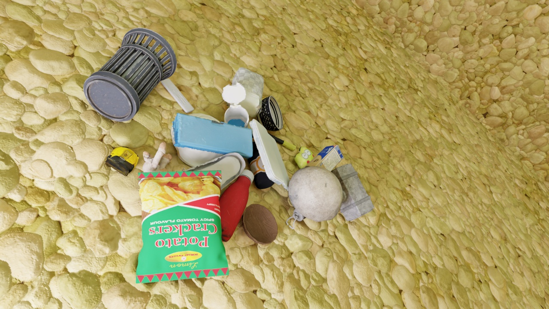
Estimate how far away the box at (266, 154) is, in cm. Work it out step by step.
Edge pixels: (254, 119), (273, 182)
True size across the view ≈ 20.3 cm
Size in pixels = √((273 − 254)² + (182 − 119)²) = 66 px
Focal length ≈ 390 px
Depth = focal length × true size ÷ size in pixels = 390 × 20.3 ÷ 66 = 120.0 cm
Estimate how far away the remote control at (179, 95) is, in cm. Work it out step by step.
Edge pixels: (164, 79), (191, 112)
True size across the view ≈ 13.0 cm
Size in pixels = √((191 − 164)² + (112 − 79)²) = 43 px
Depth = focal length × true size ÷ size in pixels = 390 × 13.0 ÷ 43 = 117.9 cm
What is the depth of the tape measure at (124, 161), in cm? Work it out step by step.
Edge pixels: (111, 152), (134, 167)
True size across the view ≈ 6.8 cm
Size in pixels = √((134 − 111)² + (167 − 152)²) = 27 px
Depth = focal length × true size ÷ size in pixels = 390 × 6.8 ÷ 27 = 98.2 cm
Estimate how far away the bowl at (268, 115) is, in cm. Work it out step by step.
Edge pixels: (270, 96), (270, 131)
True size across the view ≈ 12.0 cm
Size in pixels = 131 − 96 = 35 px
Depth = focal length × true size ÷ size in pixels = 390 × 12.0 ÷ 35 = 133.7 cm
